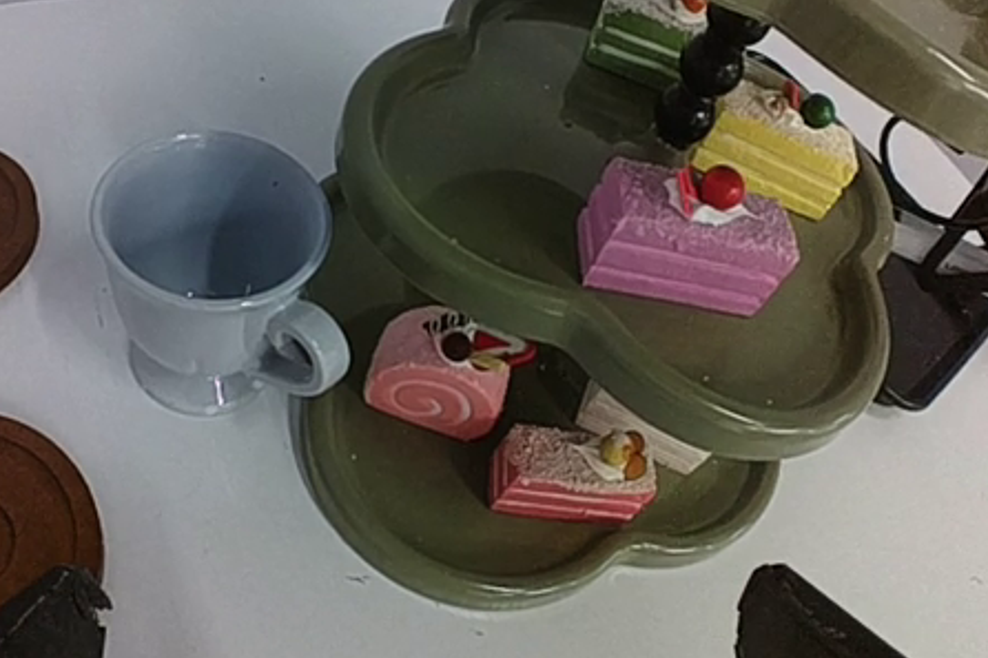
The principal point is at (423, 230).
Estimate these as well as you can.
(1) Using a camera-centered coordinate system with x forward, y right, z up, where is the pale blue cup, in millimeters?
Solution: (308, -89, 1)
